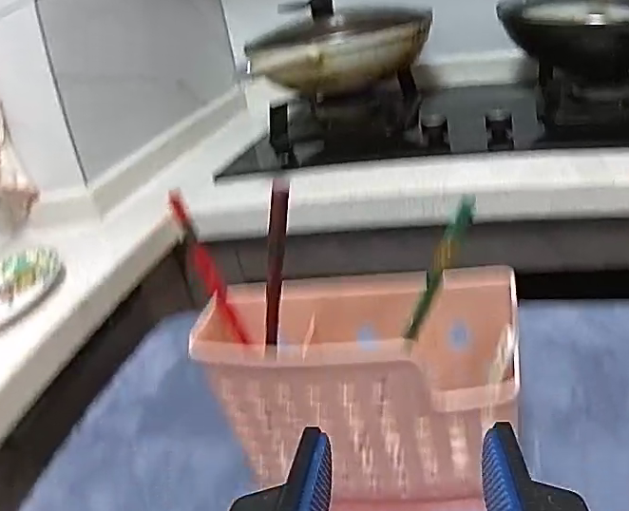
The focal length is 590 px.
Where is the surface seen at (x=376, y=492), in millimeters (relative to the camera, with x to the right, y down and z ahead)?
(38, 153, 359)

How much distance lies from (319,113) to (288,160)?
0.512 feet

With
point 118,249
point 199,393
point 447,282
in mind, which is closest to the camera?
point 447,282

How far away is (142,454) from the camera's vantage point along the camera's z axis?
47.9cm

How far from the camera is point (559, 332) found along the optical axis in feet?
1.594

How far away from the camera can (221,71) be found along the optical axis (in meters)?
1.253

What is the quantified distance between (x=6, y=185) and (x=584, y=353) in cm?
83.8

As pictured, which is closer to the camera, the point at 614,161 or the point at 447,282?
the point at 447,282

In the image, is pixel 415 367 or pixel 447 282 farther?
pixel 447 282

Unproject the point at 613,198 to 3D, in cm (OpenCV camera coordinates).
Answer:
(34.4, -7.2, 62.0)

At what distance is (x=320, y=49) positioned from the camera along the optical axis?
2.761ft

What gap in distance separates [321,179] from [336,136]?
168 millimetres

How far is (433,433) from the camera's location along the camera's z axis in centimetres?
32.1

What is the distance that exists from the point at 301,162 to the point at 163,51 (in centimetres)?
41.1

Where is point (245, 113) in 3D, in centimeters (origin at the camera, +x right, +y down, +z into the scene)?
(-16.0, -32.0, 130.1)

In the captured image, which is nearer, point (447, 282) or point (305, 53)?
point (447, 282)

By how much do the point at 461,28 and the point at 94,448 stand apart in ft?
3.381

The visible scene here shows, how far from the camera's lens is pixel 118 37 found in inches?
36.16

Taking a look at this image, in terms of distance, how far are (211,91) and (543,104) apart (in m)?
0.683

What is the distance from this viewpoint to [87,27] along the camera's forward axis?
2.758 feet

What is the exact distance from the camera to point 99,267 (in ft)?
2.326

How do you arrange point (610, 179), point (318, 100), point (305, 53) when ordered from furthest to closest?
1. point (318, 100)
2. point (305, 53)
3. point (610, 179)

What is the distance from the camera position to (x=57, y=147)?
83.6 cm
